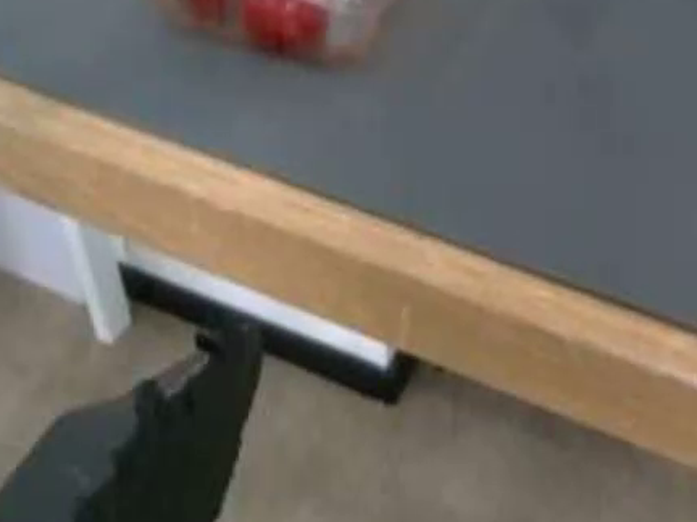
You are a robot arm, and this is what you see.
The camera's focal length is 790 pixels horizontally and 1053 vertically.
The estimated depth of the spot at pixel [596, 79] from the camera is 29.4 centimetres.
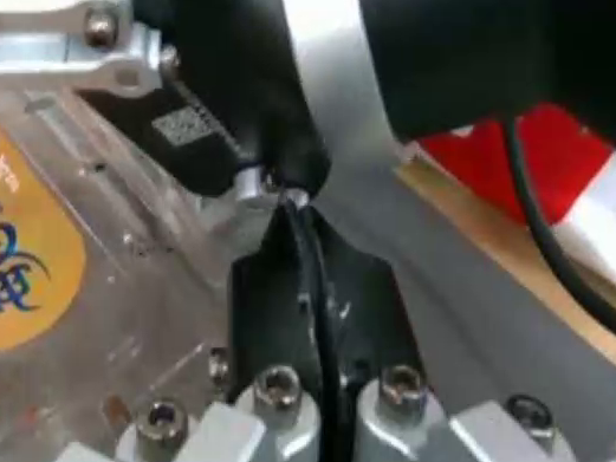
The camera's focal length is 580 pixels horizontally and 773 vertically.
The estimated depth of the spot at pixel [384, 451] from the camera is 9.0 centimetres.
